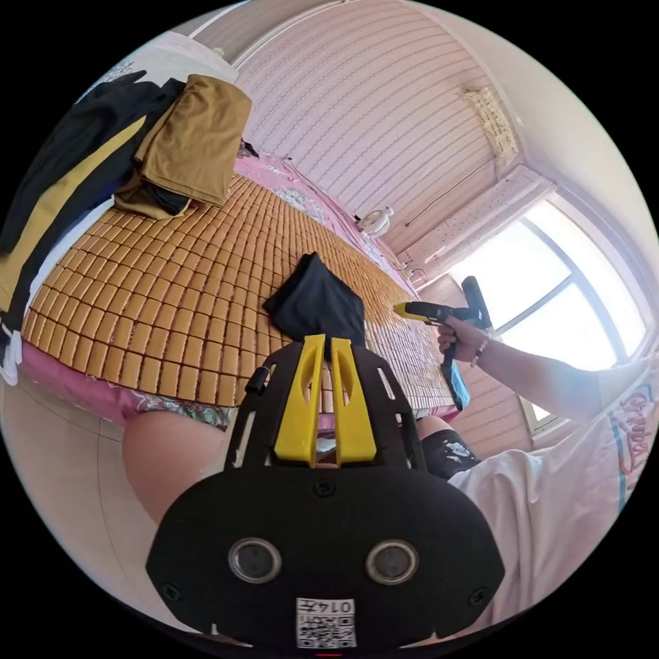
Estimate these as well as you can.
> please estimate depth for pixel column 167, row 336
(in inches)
Close to 6.7 in.
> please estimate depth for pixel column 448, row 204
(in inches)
Close to 62.9 in.
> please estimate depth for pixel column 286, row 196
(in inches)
Close to 27.3 in.
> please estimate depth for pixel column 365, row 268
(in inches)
Close to 32.2 in.
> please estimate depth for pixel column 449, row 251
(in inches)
Close to 63.9 in.
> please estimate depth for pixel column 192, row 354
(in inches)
Close to 7.2 in.
